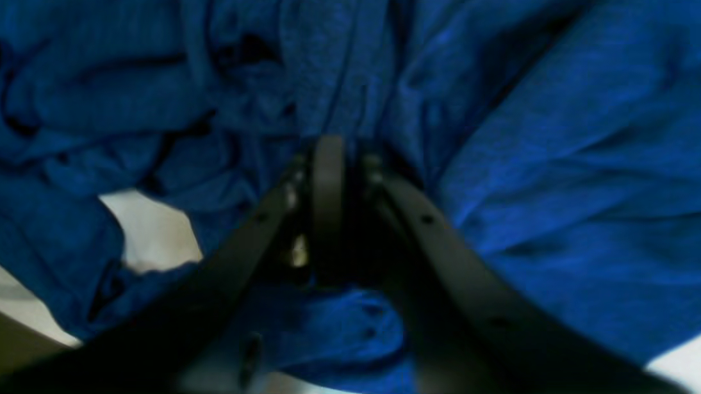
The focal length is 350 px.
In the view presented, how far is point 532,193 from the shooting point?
135 millimetres

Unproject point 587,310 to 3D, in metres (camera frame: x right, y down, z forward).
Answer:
(0.100, 0.048, 0.150)

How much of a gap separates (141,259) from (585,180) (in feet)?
0.71

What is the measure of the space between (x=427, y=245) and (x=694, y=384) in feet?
0.59

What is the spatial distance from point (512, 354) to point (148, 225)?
192 millimetres

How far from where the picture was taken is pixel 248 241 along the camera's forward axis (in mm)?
75

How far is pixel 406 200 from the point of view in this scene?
88 mm

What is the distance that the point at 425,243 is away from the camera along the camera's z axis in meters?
0.07

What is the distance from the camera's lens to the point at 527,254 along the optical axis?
0.482ft

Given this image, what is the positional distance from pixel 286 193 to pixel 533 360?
0.209 feet

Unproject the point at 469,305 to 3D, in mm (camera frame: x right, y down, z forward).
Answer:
(19, 18, 57)

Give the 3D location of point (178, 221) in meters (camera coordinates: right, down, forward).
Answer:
(-0.092, 0.013, 0.185)

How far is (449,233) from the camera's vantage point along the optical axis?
0.08 m

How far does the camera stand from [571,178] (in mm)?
133

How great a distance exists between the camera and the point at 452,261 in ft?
0.22

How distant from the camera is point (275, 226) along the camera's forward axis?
0.08 metres

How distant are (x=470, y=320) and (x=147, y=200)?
182 mm
